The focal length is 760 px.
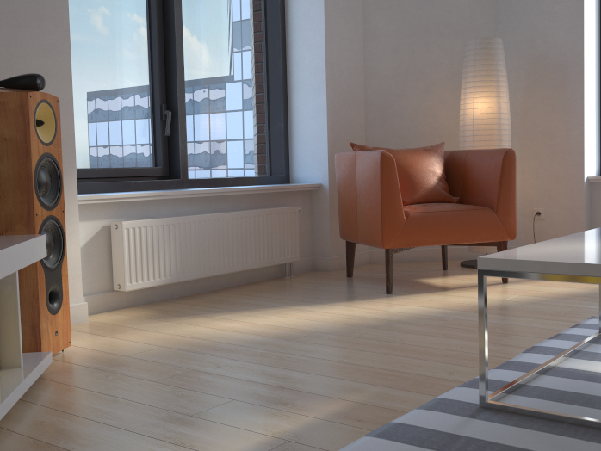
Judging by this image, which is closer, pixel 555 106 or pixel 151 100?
pixel 151 100

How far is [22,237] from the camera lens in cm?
264

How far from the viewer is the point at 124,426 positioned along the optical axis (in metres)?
2.17

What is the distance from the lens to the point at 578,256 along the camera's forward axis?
2096 millimetres

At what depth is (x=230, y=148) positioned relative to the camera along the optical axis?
5.08 m

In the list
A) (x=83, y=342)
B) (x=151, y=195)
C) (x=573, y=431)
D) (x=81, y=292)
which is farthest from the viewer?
(x=151, y=195)

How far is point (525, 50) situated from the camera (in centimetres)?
538

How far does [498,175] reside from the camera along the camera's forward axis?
4.37m

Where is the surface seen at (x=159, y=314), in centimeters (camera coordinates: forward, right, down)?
(384, -70, 44)

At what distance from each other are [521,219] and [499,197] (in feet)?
4.06

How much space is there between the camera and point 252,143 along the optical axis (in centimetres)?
525

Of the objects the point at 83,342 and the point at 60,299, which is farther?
the point at 83,342

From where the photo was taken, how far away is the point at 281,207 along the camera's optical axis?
485 centimetres

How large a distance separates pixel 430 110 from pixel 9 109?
339 cm

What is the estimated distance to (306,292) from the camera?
4.37m

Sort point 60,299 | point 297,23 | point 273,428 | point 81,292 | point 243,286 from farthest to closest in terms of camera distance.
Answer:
1. point 297,23
2. point 243,286
3. point 81,292
4. point 60,299
5. point 273,428

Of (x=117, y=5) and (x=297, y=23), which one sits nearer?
(x=117, y=5)

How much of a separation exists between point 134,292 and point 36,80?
1.51 metres

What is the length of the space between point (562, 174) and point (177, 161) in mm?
2663

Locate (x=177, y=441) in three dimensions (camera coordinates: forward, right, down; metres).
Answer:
(2.03, -0.32, 0.57)

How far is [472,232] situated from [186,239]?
1.61 metres

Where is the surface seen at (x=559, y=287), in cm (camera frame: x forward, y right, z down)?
(423, 146, 35)

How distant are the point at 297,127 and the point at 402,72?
2.91 ft
